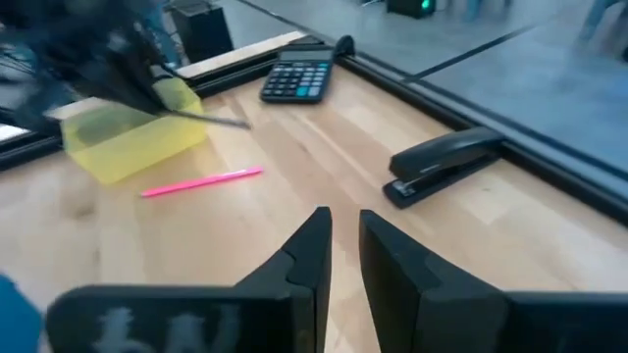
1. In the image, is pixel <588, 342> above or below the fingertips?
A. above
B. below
B. below
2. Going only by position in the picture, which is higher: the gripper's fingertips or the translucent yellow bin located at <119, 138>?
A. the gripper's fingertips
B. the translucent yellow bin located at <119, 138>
B. the translucent yellow bin located at <119, 138>
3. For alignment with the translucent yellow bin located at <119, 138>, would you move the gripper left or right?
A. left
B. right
A. left
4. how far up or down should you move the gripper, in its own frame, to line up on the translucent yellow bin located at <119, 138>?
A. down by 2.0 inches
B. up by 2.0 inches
A. down by 2.0 inches
